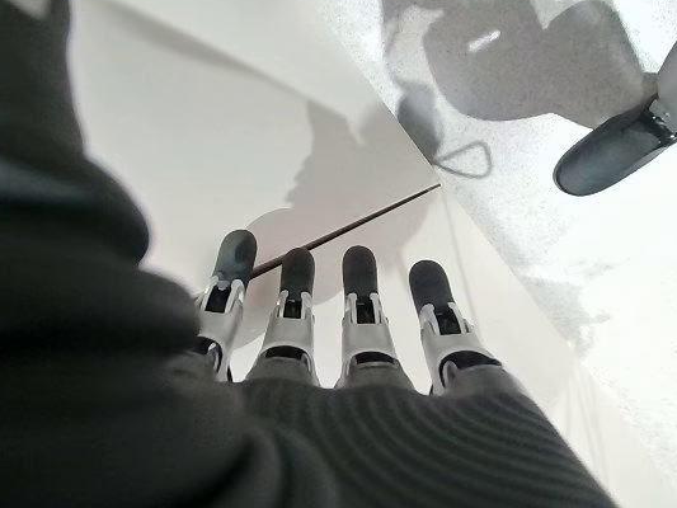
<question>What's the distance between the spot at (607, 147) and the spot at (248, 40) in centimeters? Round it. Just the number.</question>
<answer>39</answer>
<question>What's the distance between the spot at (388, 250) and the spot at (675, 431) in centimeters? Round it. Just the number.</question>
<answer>49</answer>
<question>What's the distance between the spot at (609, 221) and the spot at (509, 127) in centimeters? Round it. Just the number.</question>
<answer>16</answer>
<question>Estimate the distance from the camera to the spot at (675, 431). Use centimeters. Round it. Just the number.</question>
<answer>49</answer>
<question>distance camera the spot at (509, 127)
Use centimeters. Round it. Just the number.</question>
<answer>50</answer>
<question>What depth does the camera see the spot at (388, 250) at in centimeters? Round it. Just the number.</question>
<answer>26</answer>
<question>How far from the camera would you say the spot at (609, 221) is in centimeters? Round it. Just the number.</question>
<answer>48</answer>
